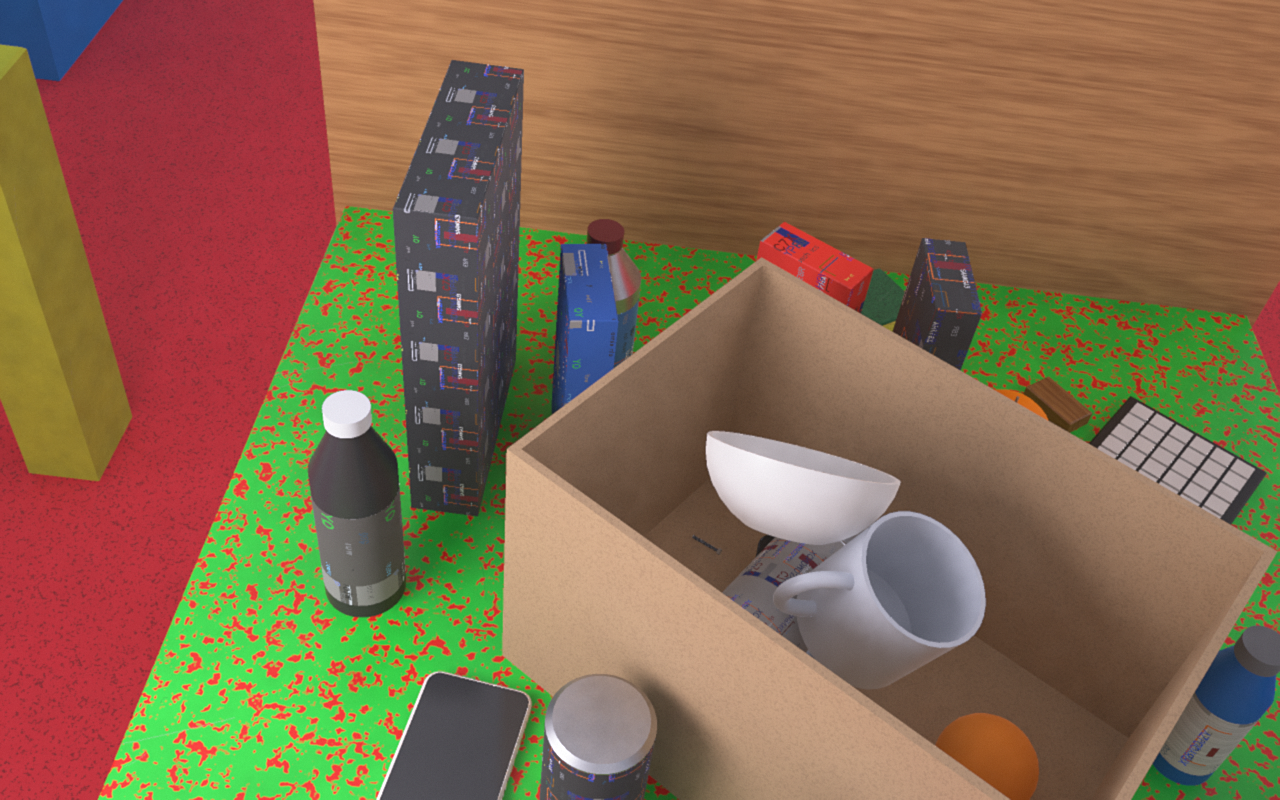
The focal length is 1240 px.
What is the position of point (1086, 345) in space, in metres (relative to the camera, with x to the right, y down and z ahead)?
(0.429, -0.052, 1.194)

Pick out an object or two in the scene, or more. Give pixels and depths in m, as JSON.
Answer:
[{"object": "bottle", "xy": [1222, 707], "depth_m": 0.805}, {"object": "can", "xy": [597, 740], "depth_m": 0.716}]

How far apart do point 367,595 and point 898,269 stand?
2.090ft

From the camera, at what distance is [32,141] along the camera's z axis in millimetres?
1509

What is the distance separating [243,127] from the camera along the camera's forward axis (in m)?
2.484

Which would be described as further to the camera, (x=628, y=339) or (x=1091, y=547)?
(x=628, y=339)

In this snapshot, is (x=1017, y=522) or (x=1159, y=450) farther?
(x=1159, y=450)

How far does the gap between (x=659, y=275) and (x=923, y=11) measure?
0.342m

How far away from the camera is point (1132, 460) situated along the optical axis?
3.495ft

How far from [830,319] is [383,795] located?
43.6cm

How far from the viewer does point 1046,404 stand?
3.636ft

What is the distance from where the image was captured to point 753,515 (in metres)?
0.741

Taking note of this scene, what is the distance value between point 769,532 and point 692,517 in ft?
0.814

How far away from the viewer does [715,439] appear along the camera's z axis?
751 millimetres

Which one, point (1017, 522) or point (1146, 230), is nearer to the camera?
point (1017, 522)

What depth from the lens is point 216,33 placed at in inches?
107.21

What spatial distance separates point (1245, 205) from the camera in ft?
3.799

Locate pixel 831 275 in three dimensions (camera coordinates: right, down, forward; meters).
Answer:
(0.149, -0.097, 0.969)
